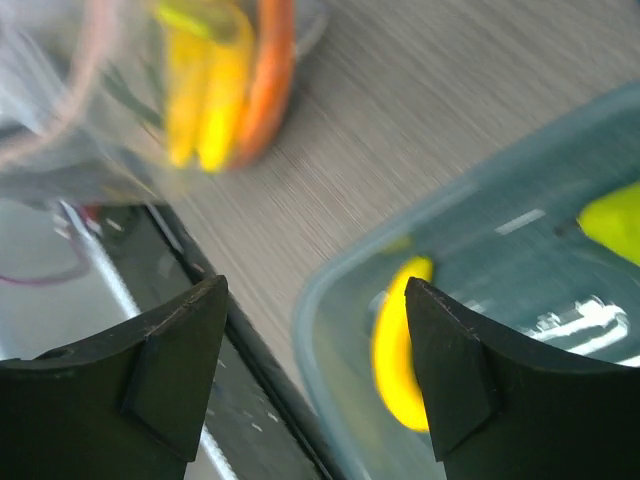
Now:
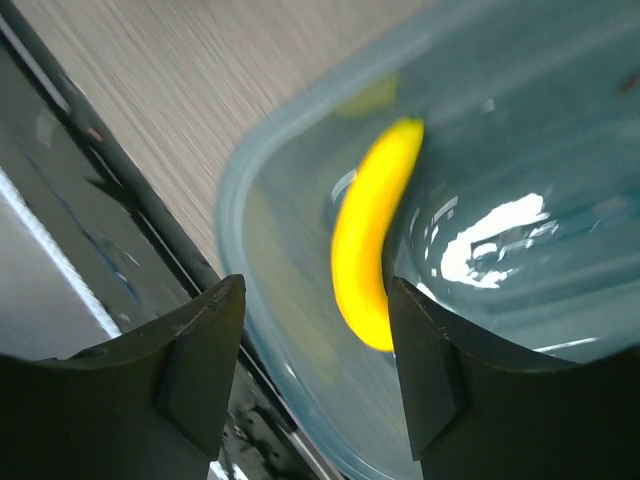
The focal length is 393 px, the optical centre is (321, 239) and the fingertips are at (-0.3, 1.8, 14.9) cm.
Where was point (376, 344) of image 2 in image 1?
[411, 424]
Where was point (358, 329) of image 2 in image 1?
[396, 411]
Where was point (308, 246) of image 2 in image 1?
[355, 347]
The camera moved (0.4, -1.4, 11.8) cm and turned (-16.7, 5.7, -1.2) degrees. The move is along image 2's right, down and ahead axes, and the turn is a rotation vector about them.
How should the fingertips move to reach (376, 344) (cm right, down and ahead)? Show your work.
Same point in image 1: (411, 424)
Lens distortion: small
Without the rotation = (411, 424) rotated by (16.7, -5.7, 1.2) degrees = (362, 297)
Shift in y = 297 - 344 = -47 px
Pixels from centre = 297 - 239 = 58 px
Depth = (focal length · move down - pixels from centre · move ahead) / shift = (393 · (-1.4) - 58 · 11.8) / (-47) = (-550.2 - 684.4) / (-47) = -1234.6 / (-47) = 26.3 cm
Right of the camera = (x - centre x) · depth / focal length = (376 - 321) · 26.3 / 393 = 3.7 cm
Down from the camera = (y - centre y) · depth / focal length = (344 - 239) · 26.3 / 393 = 7.0 cm
Offset = (right, down, depth) - fingertips = (3.7, 7.0, 26.3) - (-0.3, 1.8, 14.9) = (4.0, 5.2, 11.4) cm
Between the fingers? no
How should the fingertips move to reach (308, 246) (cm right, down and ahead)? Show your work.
Same point in image 1: (355, 347)
Lens distortion: small, but the point shifts too little to triangulate reliably
Estimated depth ≈ 30.0 cm
Right of the camera = (x - centre x) · depth / focal length = (308 - 321) · 30.0 / 393 = -1.0 cm
Down from the camera = (y - centre y) · depth / focal length = (246 - 239) · 30.0 / 393 = 0.5 cm
Offset = (right, down, depth) - fingertips = (-1.0, 0.5, 30.0) - (-0.3, 1.8, 14.9) = (-0.7, -1.3, 15.1) cm
Between the fingers? no
